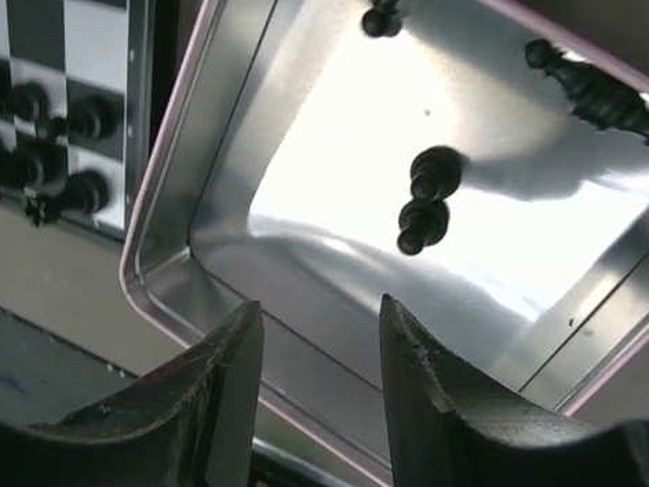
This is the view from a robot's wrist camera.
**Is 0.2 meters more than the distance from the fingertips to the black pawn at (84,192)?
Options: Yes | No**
Yes

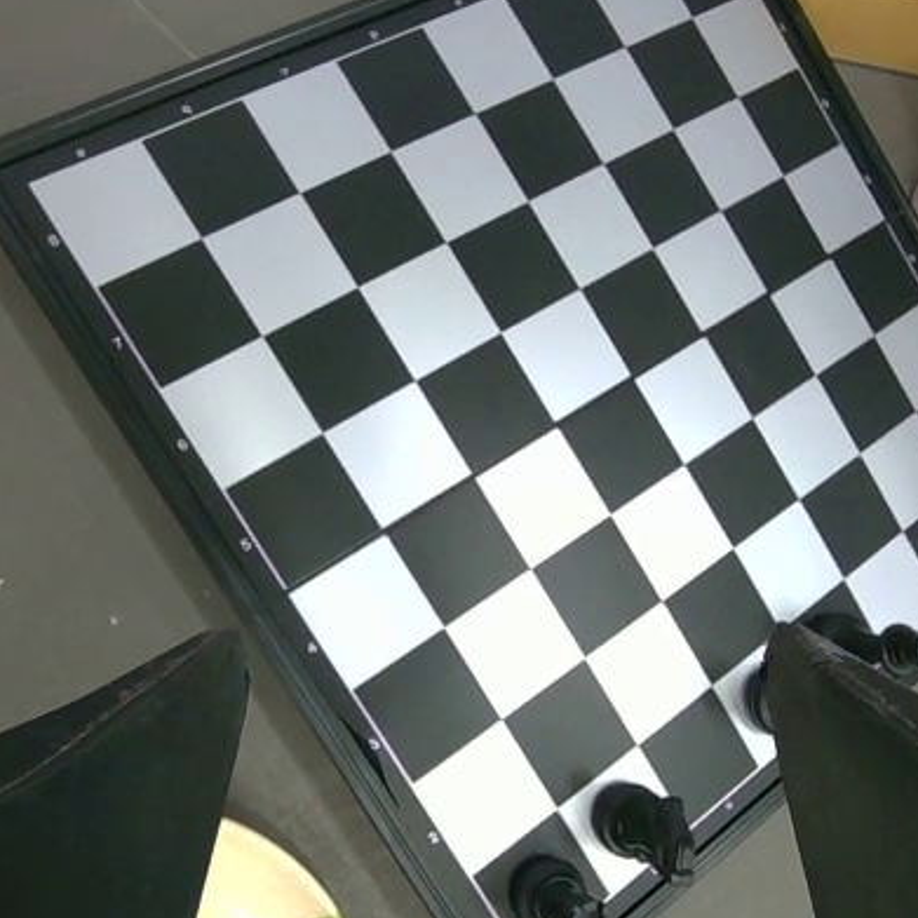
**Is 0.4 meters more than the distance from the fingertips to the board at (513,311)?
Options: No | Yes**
Yes

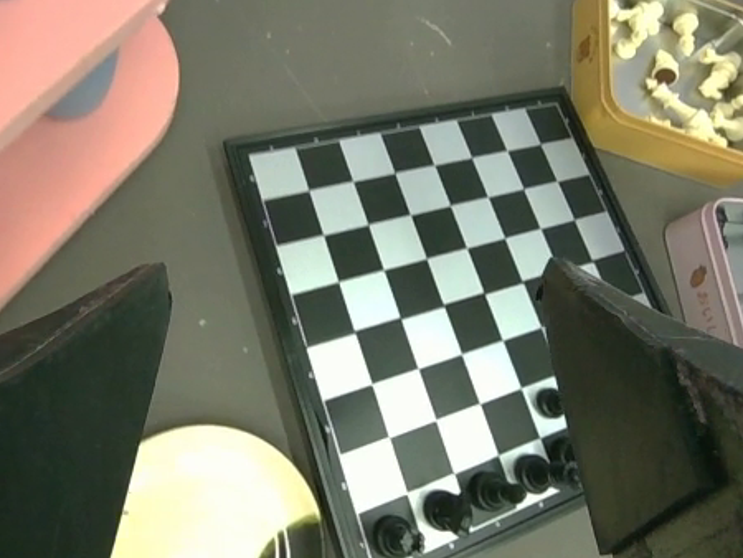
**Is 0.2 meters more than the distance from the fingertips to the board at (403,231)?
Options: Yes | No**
No

